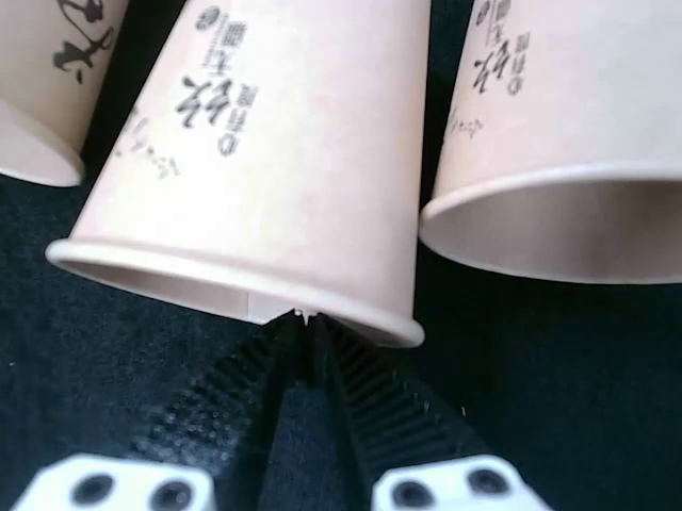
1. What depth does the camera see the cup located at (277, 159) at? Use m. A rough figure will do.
0.08m
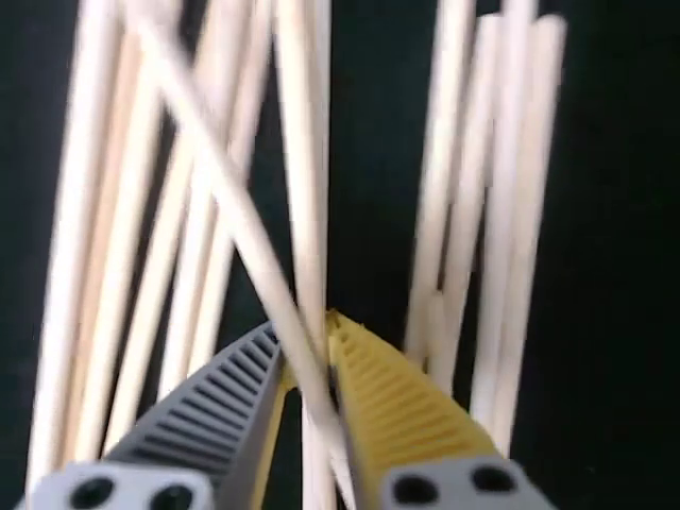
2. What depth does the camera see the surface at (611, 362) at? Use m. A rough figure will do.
0.13m
